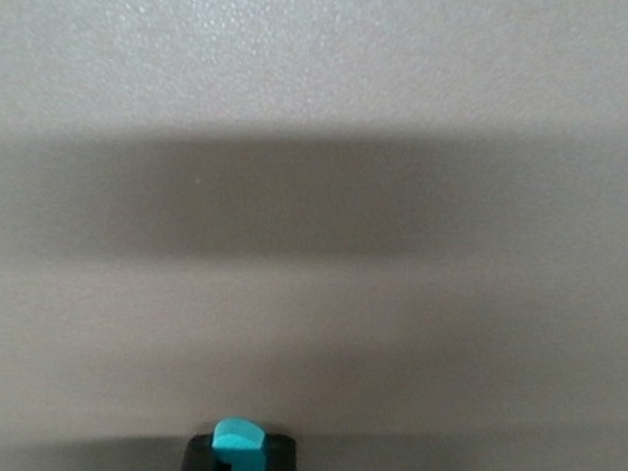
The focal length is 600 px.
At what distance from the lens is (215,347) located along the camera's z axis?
149mm

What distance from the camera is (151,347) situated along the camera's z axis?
0.486ft

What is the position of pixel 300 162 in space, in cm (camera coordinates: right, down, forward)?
(-0.3, -1.7, 14.0)

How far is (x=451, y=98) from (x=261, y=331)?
7.1 cm

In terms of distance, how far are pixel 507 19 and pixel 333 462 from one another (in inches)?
4.58

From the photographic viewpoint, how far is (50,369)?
0.485ft

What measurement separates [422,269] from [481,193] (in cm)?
2.3

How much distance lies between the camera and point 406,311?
0.150 metres

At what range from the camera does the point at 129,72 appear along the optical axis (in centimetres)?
13.3

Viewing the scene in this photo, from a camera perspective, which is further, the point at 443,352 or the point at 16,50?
the point at 443,352

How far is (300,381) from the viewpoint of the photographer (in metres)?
0.153

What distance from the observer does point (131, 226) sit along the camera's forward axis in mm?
141

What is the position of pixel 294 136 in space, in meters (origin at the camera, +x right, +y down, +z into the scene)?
(-0.005, -0.023, 0.139)

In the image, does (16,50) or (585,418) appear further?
(585,418)

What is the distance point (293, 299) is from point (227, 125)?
44 mm

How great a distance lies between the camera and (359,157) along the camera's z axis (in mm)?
141

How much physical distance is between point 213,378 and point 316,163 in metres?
0.060

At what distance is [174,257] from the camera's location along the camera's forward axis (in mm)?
143

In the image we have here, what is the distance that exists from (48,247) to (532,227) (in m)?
0.116

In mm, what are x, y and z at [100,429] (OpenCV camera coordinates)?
(-56, 51, 152)

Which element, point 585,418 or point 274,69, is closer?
point 274,69
